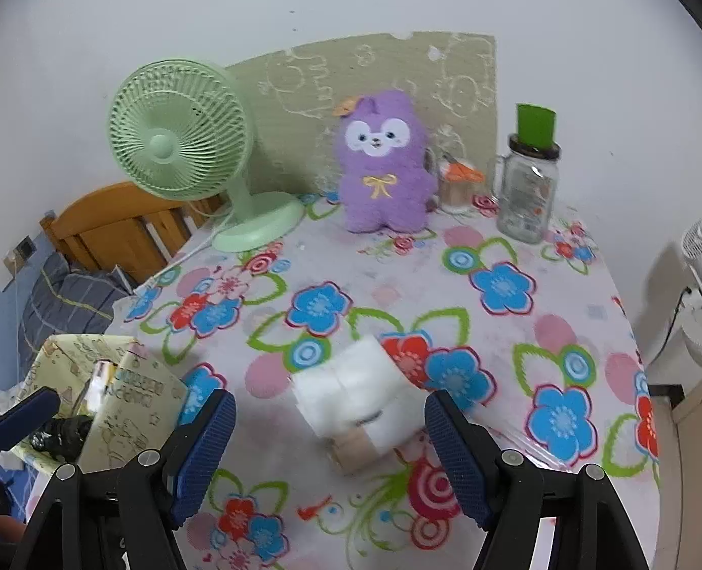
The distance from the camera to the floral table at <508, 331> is 29.0 centimeters.
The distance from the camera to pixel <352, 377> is 25.4 centimeters.
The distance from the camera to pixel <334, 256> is 42.1 centimeters.
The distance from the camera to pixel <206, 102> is 28.4 centimeters.
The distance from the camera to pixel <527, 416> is 22.2 centimeters.
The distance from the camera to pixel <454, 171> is 39.4 centimeters.
